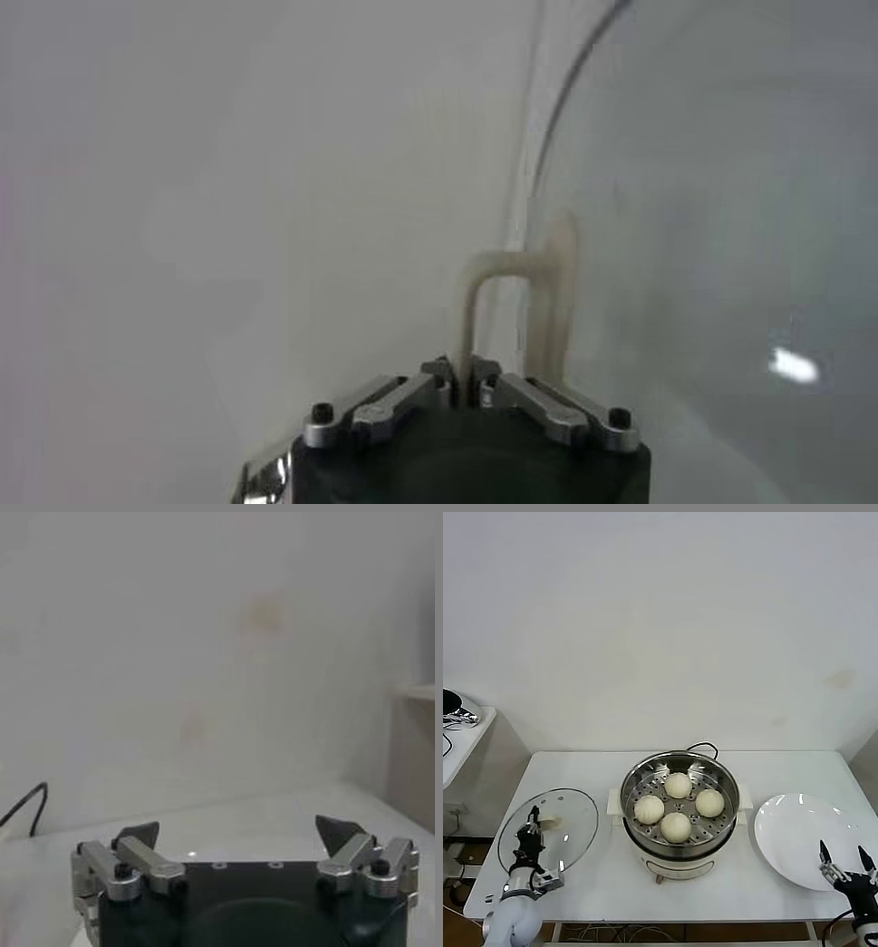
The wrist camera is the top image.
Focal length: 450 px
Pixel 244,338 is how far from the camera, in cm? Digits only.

57.2

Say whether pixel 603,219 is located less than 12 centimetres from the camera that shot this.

no

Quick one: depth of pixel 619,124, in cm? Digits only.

27.9

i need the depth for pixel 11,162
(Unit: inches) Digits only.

19.9

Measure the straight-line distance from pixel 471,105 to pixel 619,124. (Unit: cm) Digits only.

25.7

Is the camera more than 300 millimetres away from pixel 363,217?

yes

